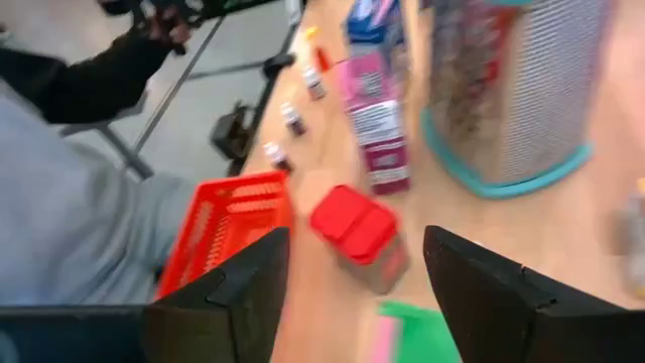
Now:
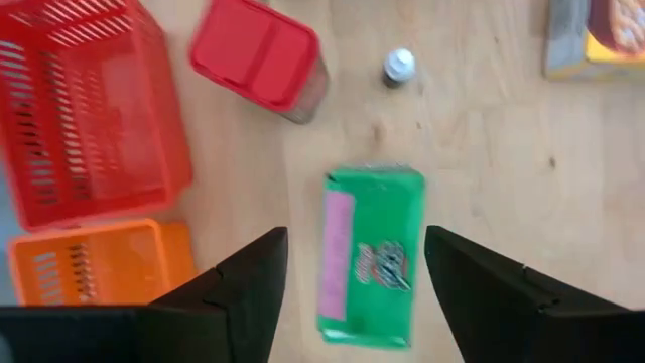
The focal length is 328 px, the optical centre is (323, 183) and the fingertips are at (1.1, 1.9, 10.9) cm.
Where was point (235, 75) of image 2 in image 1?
[334, 234]
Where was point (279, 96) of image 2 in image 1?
[363, 252]
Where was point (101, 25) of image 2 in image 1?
[260, 204]
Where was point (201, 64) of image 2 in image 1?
[315, 226]
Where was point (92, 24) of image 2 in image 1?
[256, 202]
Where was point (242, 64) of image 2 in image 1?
[341, 228]
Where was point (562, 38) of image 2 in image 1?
[640, 254]
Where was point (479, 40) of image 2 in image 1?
[552, 251]
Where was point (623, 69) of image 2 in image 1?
out of view
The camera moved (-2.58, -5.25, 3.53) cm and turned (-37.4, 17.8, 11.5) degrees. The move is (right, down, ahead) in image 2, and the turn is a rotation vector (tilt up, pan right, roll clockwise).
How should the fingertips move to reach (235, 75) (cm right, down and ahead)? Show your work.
Match in image 1: (334, 234)
Lens distortion: small
Corrected for the turn = (334, 234) rotated by (37.4, -17.8, -11.5) degrees = (208, 10)
Disparity in y = 10 − 75 = -65 px
Pixels from centre = 10 − 183 = -173 px
Depth = (focal length × move down − pixels from centre × move ahead) ÷ disparity = (328 × (-5.25) − (-173) × 3.53) ÷ (-65) = (-1722 − (-610.69)) ÷ (-65) = -1111.31 ÷ (-65) = 17.1 cm
Right of the camera = (x − centre x) × depth ÷ focal length = (235 − 323) × 17.1 ÷ 328 = -4.6 cm
Down from the camera = (y − centre y) × depth ÷ focal length = (75 − 183) × 17.1 ÷ 328 = -5.6 cm
Offset = (right, down, depth) − fingertips = (-4.6, -5.6, 17.1) − (1.1, 1.9, 10.9) = (-5.7, -7.5, 6.2) cm
Between the fingers? no
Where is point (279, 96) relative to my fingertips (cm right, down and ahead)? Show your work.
Match in image 1: (363, 252)
Lens distortion: small
Corrected for the turn = (363, 252) rotated by (37.4, -17.8, -11.5) degrees = (246, 26)
Disparity in y = 26 − 96 = -70 px
Pixels from centre = 26 − 183 = -157 px
Depth = (focal length × move down − pixels from centre × move ahead) ÷ disparity = (328 × (-5.25) − (-157) × 3.53) ÷ (-70) = (-1722 − (-554.21)) ÷ (-70) = -1167.79 ÷ (-70) = 16.7 cm
Right of the camera = (x − centre x) × depth ÷ focal length = (279 − 323) × 16.7 ÷ 328 = -2.2 cm
Down from the camera = (y − centre y) × depth ÷ focal length = (96 − 183) × 16.7 ÷ 328 = -4.4 cm
Offset = (right, down, depth) − fingertips = (-2.2, -4.4, 16.7) − (1.1, 1.9, 10.9) = (-3.3, -6.3, 5.8) cm
Between the fingers? no
